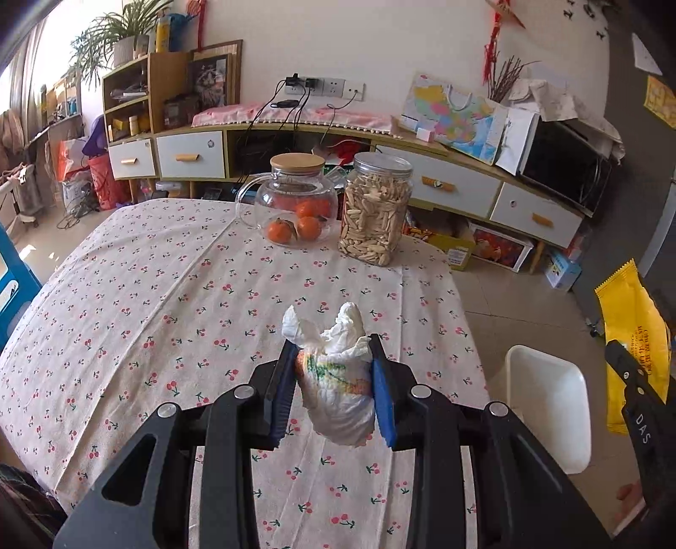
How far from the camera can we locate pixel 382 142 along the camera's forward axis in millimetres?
771

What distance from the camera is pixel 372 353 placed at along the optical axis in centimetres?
9.9

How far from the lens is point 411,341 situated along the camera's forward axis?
29.3cm

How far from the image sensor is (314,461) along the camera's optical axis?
0.608ft

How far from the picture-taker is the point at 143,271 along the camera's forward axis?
33.0cm

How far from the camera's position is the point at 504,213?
828 mm

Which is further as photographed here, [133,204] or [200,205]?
[133,204]

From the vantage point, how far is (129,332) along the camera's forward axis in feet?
0.812

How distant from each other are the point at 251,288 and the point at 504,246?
1066 millimetres

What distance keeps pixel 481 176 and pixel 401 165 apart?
0.648 m

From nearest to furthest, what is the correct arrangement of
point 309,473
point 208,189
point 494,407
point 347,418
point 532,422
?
point 494,407, point 347,418, point 309,473, point 532,422, point 208,189

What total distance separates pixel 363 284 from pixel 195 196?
102.8 centimetres

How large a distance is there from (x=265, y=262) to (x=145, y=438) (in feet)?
1.114

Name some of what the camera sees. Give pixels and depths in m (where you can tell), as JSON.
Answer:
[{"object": "cherry-print tablecloth", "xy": [169, 296], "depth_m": 0.299}, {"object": "glass teapot", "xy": [296, 203]}, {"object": "crumpled tissue wad", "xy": [336, 380], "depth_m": 0.089}, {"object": "seed jar", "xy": [376, 211], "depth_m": 0.353}]

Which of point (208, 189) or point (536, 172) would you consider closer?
point (536, 172)

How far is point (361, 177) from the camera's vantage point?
32.8 centimetres

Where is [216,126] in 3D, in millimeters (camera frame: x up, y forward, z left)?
(587, 800, 444)

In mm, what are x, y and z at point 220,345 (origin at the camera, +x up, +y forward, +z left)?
(-74, 265, 125)
